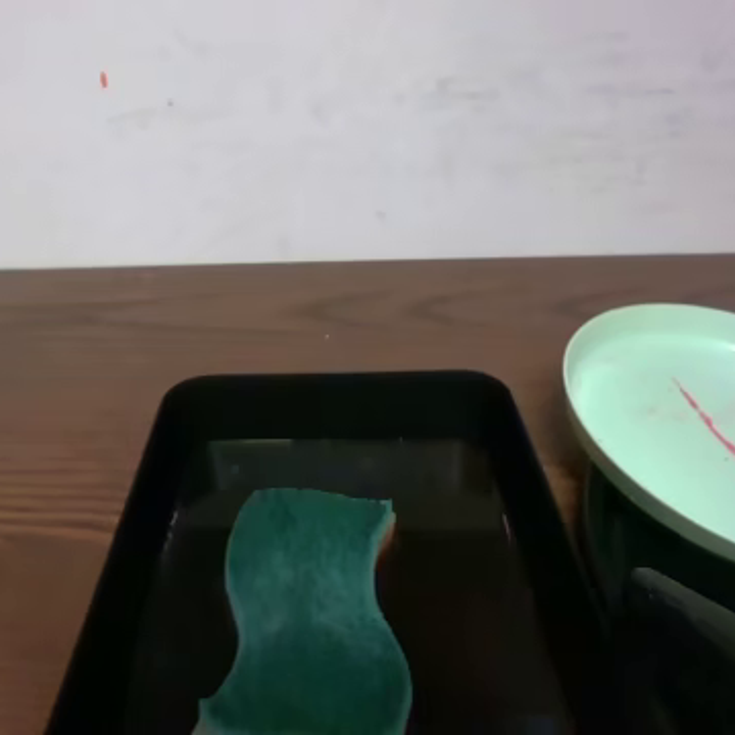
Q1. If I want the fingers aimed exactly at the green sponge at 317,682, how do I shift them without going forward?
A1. 0.9 cm to the right, then 12.6 cm down

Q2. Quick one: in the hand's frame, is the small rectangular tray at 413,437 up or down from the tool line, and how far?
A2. 13.1 cm down

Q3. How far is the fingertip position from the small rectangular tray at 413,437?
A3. 29.3 cm

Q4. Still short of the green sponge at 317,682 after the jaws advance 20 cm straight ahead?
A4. no

